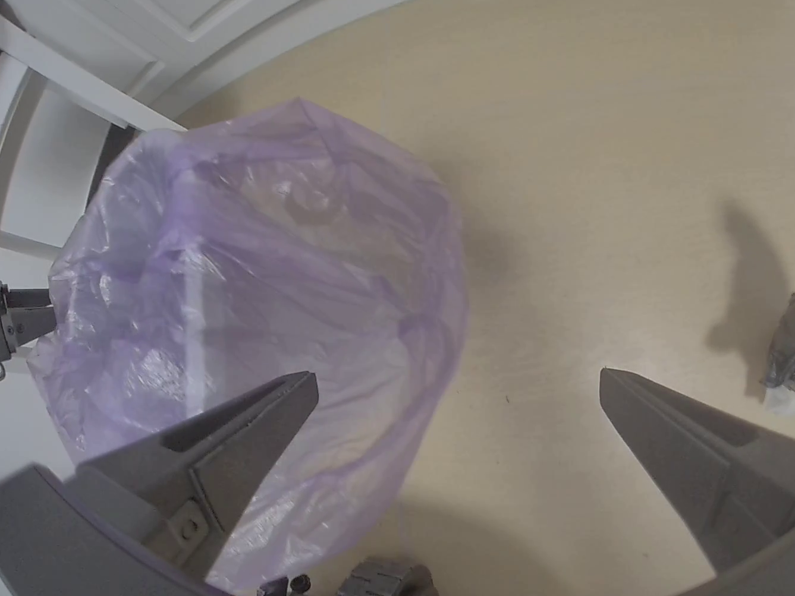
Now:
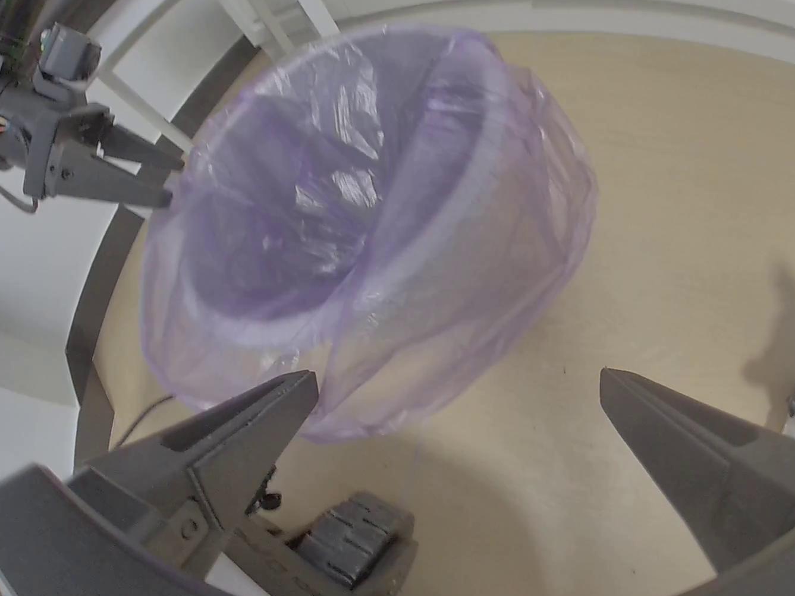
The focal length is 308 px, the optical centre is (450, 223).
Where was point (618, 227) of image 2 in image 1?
[523, 222]
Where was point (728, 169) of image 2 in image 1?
[638, 105]
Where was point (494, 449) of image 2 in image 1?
[467, 489]
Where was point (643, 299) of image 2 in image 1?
[571, 298]
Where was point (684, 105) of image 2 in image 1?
[569, 41]
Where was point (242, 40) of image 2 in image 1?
[111, 127]
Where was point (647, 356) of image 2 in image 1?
[592, 359]
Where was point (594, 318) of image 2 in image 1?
[523, 336]
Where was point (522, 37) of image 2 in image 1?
[373, 20]
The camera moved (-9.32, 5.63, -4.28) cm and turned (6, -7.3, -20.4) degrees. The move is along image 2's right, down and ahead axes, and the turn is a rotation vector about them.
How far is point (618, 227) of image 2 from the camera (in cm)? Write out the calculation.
Match in image 1: (523, 222)
Lens distortion: too large to triangulate
Depth ~ 32.7 cm
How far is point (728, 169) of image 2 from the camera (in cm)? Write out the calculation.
Match in image 1: (638, 105)
Lens distortion: too large to triangulate
Depth ~ 31.3 cm
